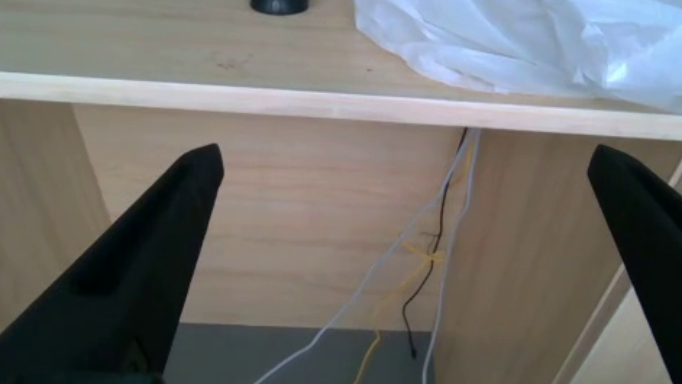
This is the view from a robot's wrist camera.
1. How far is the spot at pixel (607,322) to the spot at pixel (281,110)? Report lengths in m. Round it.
I'd say 0.36m.
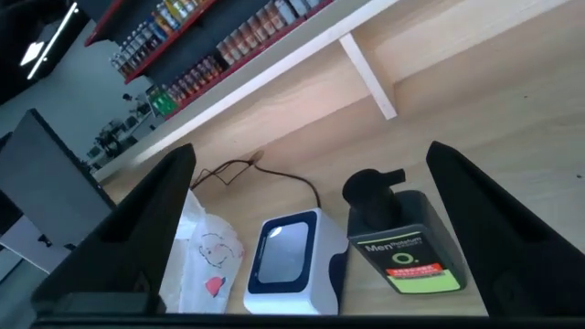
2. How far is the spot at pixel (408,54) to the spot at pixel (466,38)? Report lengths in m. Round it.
I'd say 0.08m.
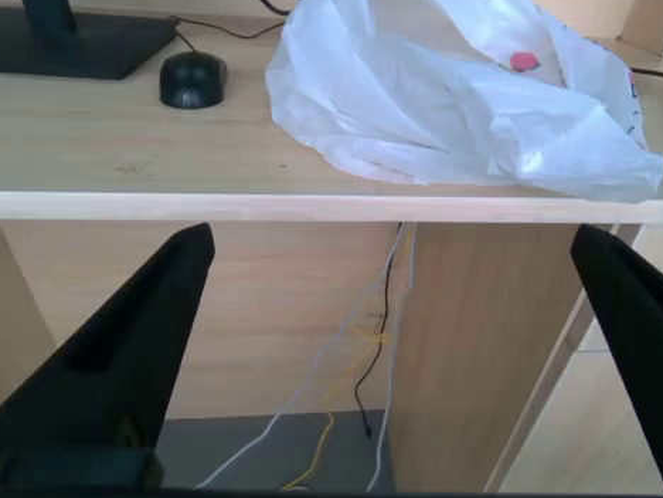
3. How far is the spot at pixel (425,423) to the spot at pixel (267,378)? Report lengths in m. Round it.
I'd say 0.42m.
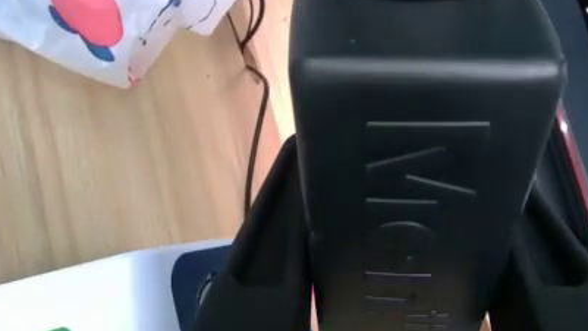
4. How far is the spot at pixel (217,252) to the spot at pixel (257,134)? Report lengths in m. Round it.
I'd say 0.29m.
